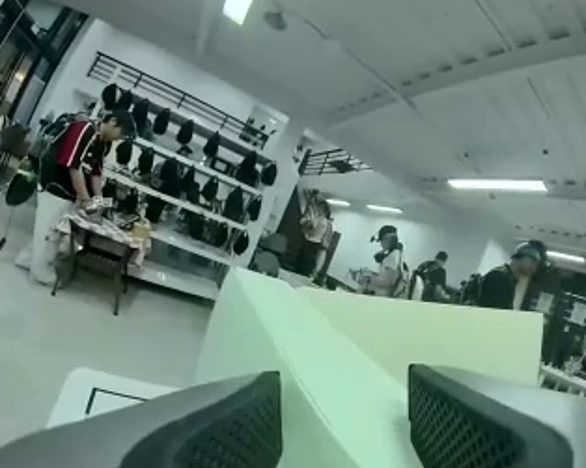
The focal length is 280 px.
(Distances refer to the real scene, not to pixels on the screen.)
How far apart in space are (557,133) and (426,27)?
1.584m

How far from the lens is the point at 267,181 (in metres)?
3.126

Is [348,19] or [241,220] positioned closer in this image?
[348,19]

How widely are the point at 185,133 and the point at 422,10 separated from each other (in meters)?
2.331

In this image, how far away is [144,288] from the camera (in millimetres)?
2841

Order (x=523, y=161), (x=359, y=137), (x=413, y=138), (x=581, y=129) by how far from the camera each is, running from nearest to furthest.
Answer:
(x=581, y=129) → (x=523, y=161) → (x=413, y=138) → (x=359, y=137)

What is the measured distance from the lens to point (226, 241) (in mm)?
3129

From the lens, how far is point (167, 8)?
2612mm

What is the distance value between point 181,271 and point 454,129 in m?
3.580

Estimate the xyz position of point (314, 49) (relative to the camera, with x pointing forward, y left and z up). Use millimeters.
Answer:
(2520, -166, 1837)

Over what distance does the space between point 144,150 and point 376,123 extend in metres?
2.740

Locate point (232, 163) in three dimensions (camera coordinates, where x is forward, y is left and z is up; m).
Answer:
(3.077, 0.674, 0.776)

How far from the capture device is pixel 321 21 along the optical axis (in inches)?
81.48

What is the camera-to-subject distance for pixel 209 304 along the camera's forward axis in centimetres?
319.4

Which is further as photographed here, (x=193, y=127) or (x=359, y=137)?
(x=359, y=137)

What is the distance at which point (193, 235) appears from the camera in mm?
2952

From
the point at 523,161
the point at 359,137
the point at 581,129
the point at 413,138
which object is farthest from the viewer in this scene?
the point at 359,137

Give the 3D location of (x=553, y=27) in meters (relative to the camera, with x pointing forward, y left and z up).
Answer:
(1.043, -1.523, 1.300)

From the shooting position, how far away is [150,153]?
2.605m

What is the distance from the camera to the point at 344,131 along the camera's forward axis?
3939mm

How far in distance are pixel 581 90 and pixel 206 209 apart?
3.492 metres

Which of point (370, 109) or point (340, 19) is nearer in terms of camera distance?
point (340, 19)

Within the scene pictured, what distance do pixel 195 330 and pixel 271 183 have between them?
171.5 cm
